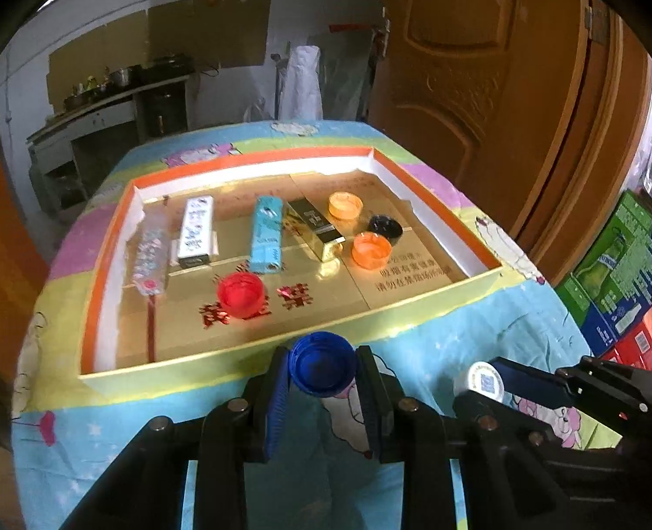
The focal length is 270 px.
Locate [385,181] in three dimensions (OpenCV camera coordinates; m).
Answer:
(0.072, -0.103, 0.307)

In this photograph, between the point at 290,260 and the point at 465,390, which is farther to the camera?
the point at 290,260

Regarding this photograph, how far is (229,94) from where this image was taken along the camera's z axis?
159.6 centimetres

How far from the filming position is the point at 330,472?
103mm

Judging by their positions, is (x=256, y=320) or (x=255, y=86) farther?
(x=255, y=86)

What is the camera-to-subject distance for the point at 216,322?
0.157 m

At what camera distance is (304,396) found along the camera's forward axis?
13.2 cm

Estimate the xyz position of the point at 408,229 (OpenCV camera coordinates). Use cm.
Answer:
(7.9, -3.5, 24.7)

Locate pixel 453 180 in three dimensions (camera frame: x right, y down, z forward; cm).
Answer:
(36.0, -24.5, 66.4)

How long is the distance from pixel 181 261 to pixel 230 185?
0.135 meters

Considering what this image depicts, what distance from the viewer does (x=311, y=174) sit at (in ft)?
1.014

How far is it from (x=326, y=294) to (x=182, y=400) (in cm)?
11.6

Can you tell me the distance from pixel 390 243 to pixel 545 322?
0.174 metres

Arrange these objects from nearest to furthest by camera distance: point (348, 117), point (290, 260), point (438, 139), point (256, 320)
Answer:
point (256, 320) < point (290, 260) < point (438, 139) < point (348, 117)

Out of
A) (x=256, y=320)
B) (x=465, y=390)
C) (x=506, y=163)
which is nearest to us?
(x=465, y=390)

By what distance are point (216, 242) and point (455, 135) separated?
2.289 feet

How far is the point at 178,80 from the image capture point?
3.418 feet

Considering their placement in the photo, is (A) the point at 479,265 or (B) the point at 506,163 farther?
(B) the point at 506,163

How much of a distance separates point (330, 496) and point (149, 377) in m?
0.110

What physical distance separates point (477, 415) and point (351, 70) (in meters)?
1.689

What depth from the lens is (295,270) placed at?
194 mm

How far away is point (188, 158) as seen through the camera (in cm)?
35.0

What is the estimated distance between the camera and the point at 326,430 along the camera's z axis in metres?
0.119
